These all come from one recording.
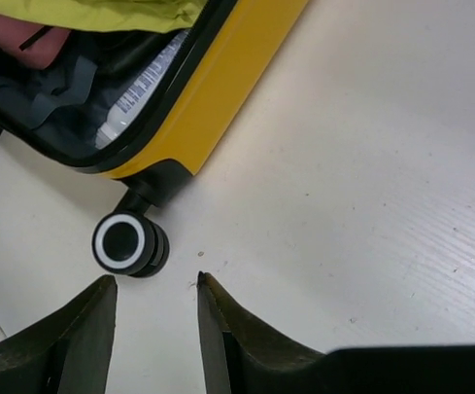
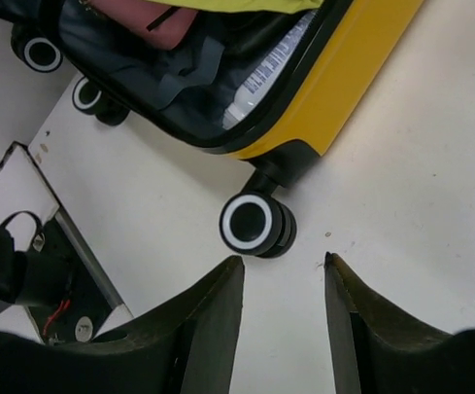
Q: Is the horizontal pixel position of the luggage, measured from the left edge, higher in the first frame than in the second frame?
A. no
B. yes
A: A.
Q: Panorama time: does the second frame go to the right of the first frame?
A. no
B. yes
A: A.
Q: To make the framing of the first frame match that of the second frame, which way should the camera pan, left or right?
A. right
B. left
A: B.
